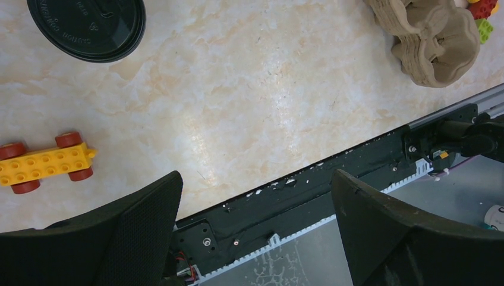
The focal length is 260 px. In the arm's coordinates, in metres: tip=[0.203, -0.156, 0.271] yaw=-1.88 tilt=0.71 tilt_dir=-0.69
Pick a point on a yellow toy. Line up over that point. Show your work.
Yellow toy: at (25, 167)
Spot straight below the gripper: (204, 119)
Offset right in the picture: about -0.221 m
Offset up in the picture: about -0.047 m
Picture right, in the arm's axes = (cos(yaw), sin(yaw)) = (cos(-1.88), sin(-1.88)) = (-0.304, -0.953)
Picture up, in the arm's axes = (-sin(yaw), cos(yaw)) = (0.953, -0.304)
Move = offset right * picture right + offset up * picture up = -0.221 * (-0.304, -0.953) + (-0.047) * (0.953, -0.304) = (0.022, 0.225) m
Target = tip + move = (0.203, -0.156) + (0.022, 0.225) = (0.225, 0.069) m
Distance to move = sqrt(0.022^2 + 0.225^2) = 0.226 m
Lined up already (within 0.02 m)? 0.226 >= 0.02, so no
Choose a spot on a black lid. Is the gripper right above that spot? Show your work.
Black lid: at (95, 28)
Spot straight below the gripper: (204, 119)
Offset right in the picture: about -0.105 m
Offset up in the picture: about 0.100 m
Picture right, in the arm's axes = (cos(yaw), sin(yaw)) = (cos(-1.88), sin(-1.88)) = (-0.304, -0.953)
Picture up, in the arm's axes = (-sin(yaw), cos(yaw)) = (0.953, -0.304)
Move = offset right * picture right + offset up * picture up = -0.105 * (-0.304, -0.953) + 0.100 * (0.953, -0.304) = (0.127, 0.070) m
Target = tip + move = (0.203, -0.156) + (0.127, 0.070) = (0.330, -0.086) m
Distance to move = sqrt(0.127^2 + 0.070^2) = 0.145 m
Lined up (within 0.02 m)? 0.145 >= 0.02, so no
